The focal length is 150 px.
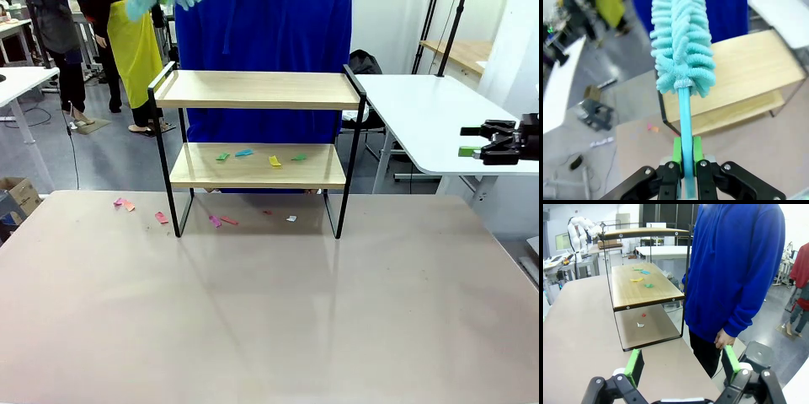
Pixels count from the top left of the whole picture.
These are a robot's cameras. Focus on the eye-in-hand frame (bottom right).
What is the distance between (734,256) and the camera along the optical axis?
0.432 m

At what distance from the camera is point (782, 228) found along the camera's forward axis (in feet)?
1.148

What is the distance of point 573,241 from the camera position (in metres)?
1.654

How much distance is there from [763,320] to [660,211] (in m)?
5.825

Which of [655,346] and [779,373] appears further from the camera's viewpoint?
[779,373]

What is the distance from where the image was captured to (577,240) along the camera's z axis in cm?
170.1

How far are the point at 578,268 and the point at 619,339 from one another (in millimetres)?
2241

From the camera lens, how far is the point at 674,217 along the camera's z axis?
575.8cm

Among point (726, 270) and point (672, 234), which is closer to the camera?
point (672, 234)

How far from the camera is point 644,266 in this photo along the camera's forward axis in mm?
673

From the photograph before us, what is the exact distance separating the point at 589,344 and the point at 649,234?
405mm

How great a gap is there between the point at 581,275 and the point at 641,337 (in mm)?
2487

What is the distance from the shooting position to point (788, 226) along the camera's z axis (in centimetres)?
376.8

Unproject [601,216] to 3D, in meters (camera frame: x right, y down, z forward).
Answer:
(-2.825, -3.416, 4.394)

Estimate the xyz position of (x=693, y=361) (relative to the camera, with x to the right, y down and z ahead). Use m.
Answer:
(0.054, 0.161, 0.428)

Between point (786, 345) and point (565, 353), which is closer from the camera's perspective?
point (565, 353)

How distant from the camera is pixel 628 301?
1.283 feet

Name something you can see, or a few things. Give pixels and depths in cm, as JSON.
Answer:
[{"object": "blue hoodie", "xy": [734, 266], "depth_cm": 44.7}, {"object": "shelf", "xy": [643, 285], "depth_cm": 48.2}]
